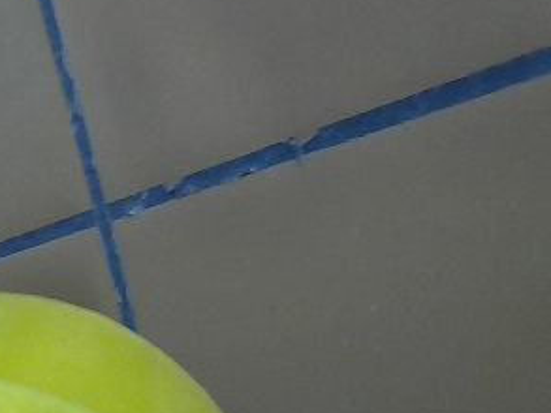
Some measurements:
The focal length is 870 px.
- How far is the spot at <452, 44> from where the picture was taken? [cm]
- Its depth is about 35.8 centimeters.
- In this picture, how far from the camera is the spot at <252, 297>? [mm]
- Maybe 418 millimeters.
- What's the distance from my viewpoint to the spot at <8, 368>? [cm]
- Roughly 11.3 centimeters.
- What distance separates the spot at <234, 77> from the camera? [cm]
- 41.3 centimeters, roughly.
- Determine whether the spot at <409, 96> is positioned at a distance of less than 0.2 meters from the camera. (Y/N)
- N.
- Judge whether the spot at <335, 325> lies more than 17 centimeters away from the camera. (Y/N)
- Y.
